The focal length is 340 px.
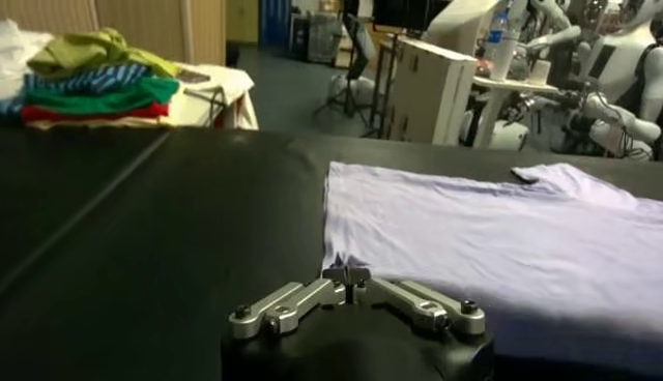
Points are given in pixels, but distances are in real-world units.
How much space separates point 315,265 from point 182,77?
823 mm

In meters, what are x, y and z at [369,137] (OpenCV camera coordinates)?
(0.314, -0.454, 2.841)

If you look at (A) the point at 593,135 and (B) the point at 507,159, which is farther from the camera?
(A) the point at 593,135

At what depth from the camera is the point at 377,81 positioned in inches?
132.92

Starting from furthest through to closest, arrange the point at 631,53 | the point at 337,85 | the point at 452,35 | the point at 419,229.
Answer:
the point at 337,85 → the point at 452,35 → the point at 631,53 → the point at 419,229

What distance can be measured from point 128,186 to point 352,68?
3553 mm

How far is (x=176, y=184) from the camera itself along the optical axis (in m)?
0.453

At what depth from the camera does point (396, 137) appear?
1.929m

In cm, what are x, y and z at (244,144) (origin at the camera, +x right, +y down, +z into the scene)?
(-15.0, -8.2, 58.9)

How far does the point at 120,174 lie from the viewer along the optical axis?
0.462 meters

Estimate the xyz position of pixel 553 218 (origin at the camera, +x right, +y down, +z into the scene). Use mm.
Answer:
(308, 38, 468)

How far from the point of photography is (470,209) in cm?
47.3

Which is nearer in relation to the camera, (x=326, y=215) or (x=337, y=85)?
(x=326, y=215)

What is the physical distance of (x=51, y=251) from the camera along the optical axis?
1.069 feet

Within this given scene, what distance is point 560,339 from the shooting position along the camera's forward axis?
275mm

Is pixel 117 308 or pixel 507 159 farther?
pixel 507 159

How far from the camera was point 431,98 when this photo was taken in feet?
4.769

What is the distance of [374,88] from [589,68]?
1.929 meters

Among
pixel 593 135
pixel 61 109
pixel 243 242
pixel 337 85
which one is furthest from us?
pixel 337 85

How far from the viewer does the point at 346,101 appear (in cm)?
357.8

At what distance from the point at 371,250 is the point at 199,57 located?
2113mm

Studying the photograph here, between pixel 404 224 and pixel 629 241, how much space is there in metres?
0.292

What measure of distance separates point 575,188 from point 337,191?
40.9cm
